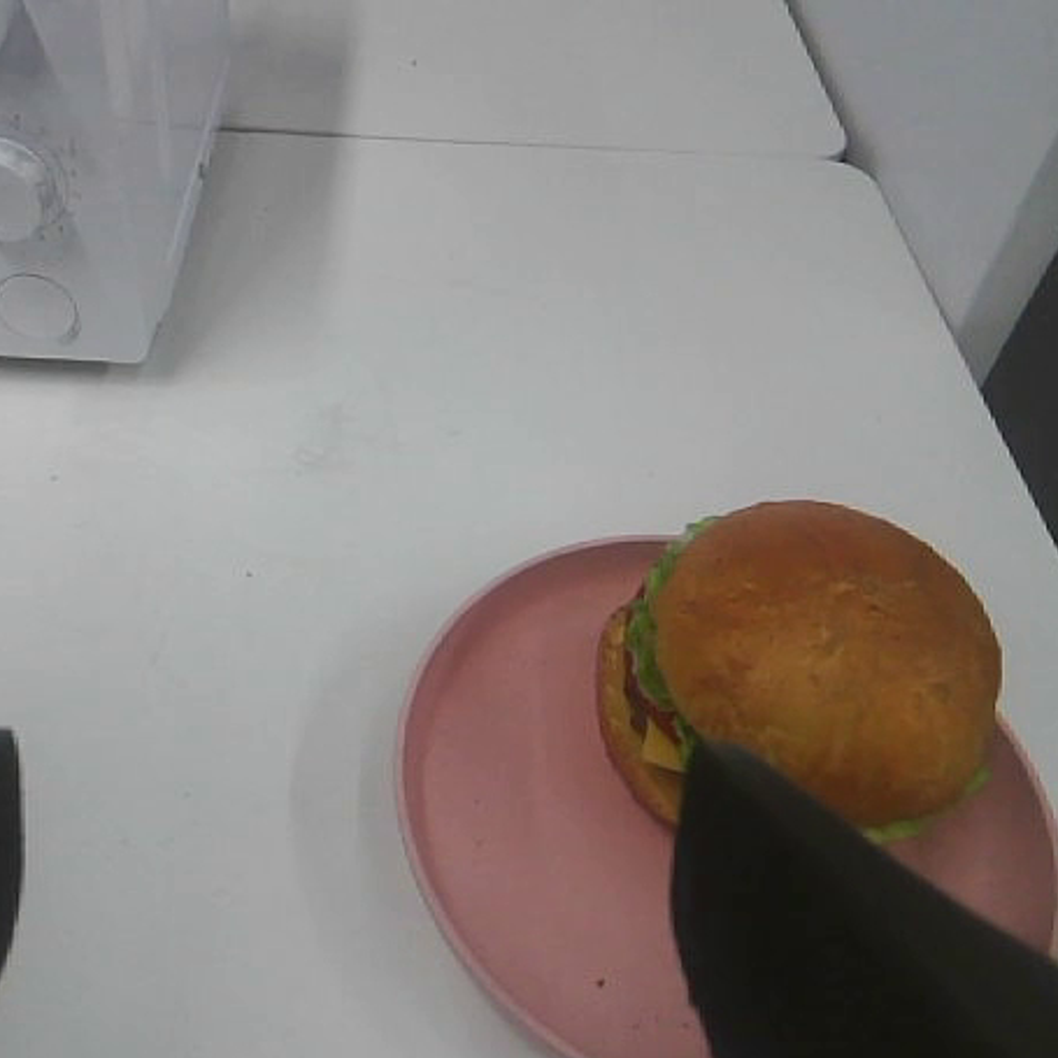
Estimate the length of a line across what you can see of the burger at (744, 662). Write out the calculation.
True size ≈ 12.6 cm
Edge pixels: (600, 650), (1001, 686)
Size in the image = √((1001 − 600)² + (686 − 650)²) = 403 px
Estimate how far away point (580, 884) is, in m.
0.370
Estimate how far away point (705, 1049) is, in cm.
33.5
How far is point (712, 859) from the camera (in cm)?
11.3
